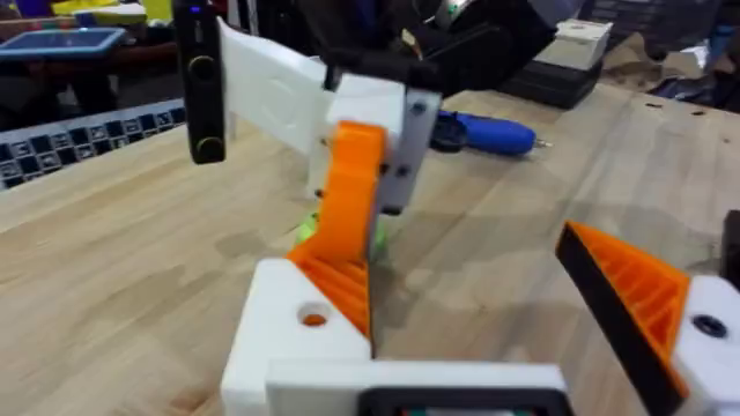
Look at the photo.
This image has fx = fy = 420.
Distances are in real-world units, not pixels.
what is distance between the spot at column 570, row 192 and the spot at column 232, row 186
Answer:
42.5cm
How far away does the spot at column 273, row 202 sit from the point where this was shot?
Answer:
49.8cm
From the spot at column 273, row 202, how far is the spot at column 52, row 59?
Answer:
110.8cm
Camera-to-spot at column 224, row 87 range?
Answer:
29.8cm
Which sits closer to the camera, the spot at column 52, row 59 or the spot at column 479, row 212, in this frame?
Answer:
The spot at column 479, row 212
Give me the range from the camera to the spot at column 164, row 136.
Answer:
62.5cm
